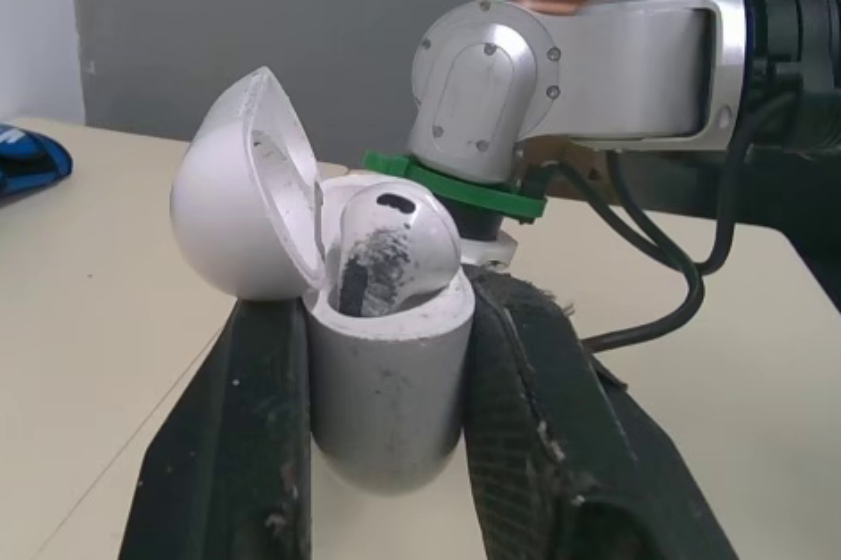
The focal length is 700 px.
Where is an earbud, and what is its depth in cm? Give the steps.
Location: (399, 232)
Endpoints: (340, 248), (459, 248)
Span in the image = 459 - 340 = 119 px
Physical span ≈ 1.5 cm
Distance = focal length × physical span / span in the image = 700 × 1.5 / 119 = 8.8 cm
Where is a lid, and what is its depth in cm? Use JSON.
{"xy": [247, 188], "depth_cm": 7.4}
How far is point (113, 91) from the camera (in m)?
0.873
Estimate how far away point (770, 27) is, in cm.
23.9
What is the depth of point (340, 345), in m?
0.075
